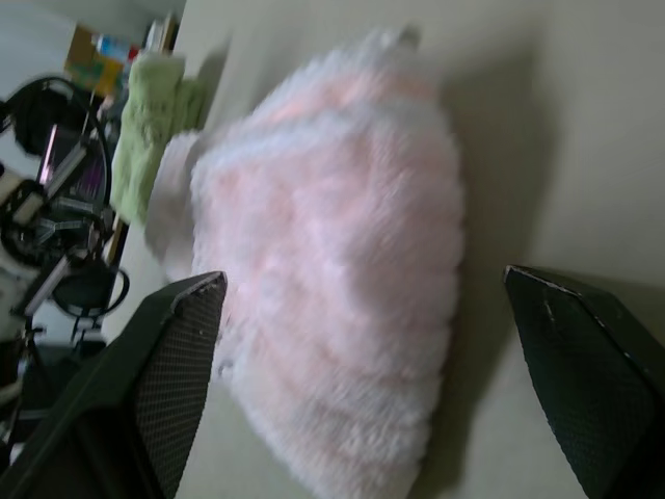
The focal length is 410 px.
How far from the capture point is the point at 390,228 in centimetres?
8.7

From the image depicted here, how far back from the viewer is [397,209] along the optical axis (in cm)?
8.7

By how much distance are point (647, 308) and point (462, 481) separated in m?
0.06

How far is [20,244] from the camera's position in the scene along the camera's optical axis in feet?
0.87

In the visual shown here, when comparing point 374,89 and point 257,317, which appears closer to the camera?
point 374,89

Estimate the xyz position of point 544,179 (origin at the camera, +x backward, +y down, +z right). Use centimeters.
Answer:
(-9.7, -1.6, 5.0)

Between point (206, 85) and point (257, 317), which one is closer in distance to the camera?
point (257, 317)

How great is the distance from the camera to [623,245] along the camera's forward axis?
83 millimetres

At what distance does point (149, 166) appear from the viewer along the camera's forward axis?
14.89 inches

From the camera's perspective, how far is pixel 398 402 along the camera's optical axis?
92mm

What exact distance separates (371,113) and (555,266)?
5.4 centimetres

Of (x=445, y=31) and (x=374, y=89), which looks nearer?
(x=374, y=89)

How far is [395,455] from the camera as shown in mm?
94

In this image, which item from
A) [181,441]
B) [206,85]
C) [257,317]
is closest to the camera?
[181,441]

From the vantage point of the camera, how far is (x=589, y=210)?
0.09m

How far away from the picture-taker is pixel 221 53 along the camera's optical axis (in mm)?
376

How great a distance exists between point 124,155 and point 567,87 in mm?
416

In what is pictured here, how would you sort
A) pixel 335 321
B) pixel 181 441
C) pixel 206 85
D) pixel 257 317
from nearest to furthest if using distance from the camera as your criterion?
pixel 181 441
pixel 335 321
pixel 257 317
pixel 206 85

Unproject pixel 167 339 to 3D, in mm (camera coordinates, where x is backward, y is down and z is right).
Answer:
(-67, 16, -28)

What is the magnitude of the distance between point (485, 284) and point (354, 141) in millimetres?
48

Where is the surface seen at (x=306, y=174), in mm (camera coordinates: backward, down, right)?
(-115, -20, -8)

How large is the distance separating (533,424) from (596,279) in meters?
0.03
